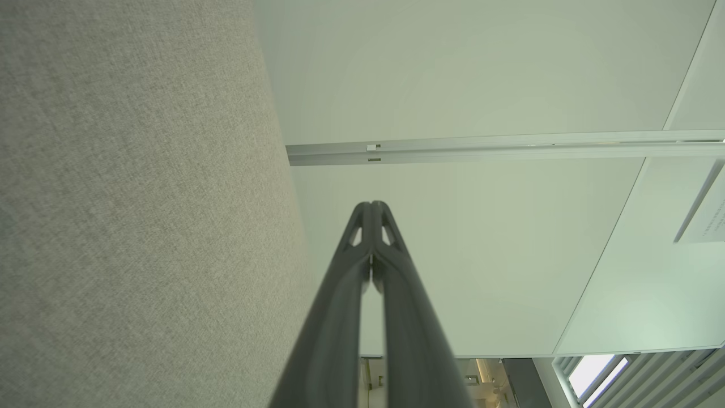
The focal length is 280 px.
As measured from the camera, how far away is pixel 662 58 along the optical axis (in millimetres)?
531

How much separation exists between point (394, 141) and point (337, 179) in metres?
0.181

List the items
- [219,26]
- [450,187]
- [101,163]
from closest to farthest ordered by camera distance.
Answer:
[101,163], [219,26], [450,187]

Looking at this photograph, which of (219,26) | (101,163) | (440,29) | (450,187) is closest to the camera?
(101,163)

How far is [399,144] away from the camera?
656 mm

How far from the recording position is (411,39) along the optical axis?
20.87 inches

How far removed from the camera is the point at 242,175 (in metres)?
0.270

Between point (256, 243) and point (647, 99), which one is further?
point (647, 99)

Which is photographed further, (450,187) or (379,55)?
(450,187)

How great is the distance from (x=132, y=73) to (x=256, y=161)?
6.07 inches

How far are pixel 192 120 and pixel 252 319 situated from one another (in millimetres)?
196

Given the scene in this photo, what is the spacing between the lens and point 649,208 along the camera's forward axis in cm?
74.6

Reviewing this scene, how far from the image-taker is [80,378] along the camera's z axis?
0.395 feet

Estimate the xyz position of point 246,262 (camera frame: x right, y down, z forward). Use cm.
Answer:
(-11.3, 6.5, 27.1)

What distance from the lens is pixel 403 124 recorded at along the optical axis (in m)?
0.626

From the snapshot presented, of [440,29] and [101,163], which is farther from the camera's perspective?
[440,29]

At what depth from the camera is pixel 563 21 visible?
19.87 inches

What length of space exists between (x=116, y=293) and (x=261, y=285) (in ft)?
0.554

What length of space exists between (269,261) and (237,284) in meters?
0.072

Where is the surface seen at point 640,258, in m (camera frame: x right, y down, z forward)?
(0.885, 0.196, 0.834)

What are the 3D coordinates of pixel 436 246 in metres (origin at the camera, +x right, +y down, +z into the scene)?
(0.229, 0.151, 0.834)

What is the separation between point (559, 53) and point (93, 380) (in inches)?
30.00

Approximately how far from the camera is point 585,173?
687 millimetres
